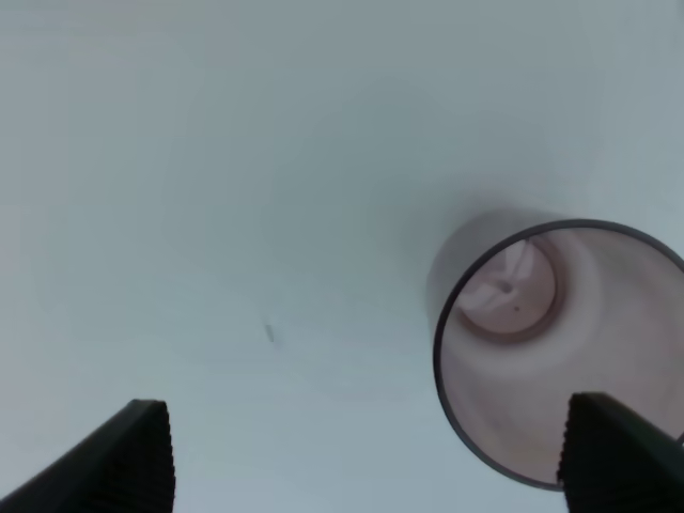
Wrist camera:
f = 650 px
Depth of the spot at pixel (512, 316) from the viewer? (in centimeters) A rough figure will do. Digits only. 26
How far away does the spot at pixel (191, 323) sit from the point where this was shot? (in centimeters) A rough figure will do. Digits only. 27
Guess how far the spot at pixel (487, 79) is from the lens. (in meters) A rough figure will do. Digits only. 0.25
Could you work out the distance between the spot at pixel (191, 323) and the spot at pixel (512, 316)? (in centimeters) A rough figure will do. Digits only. 13
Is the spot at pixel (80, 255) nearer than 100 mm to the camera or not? Nope
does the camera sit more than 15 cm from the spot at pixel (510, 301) Yep
